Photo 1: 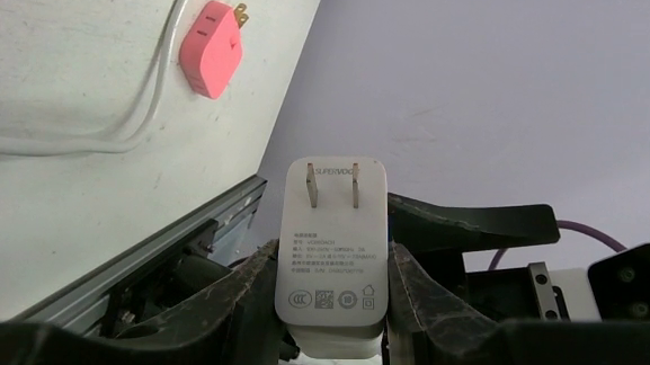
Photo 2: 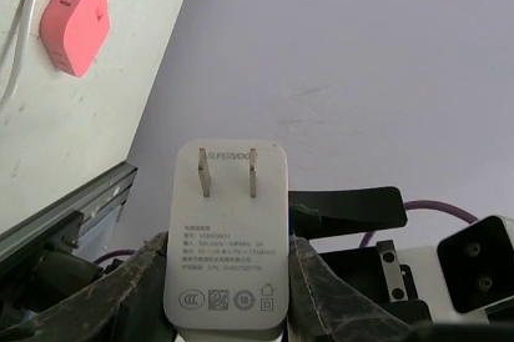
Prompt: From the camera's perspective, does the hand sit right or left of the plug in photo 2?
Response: right

